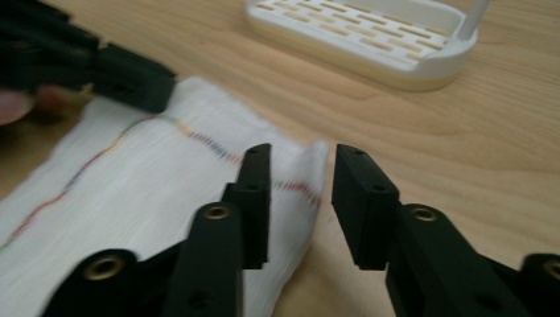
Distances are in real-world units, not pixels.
dist pixel x=110, y=291 to pixel x=275, y=37?

19.6 centimetres

Tell me the distance between pixel x=359, y=78 and pixel x=320, y=114.

4.2 centimetres

More than 20 centimetres between the camera and pixel x=320, y=114? (Y/N)

N

Depth of pixel x=359, y=78 from the viewer?

18.8 centimetres

Say the depth of pixel x=270, y=181.

8.4 centimetres

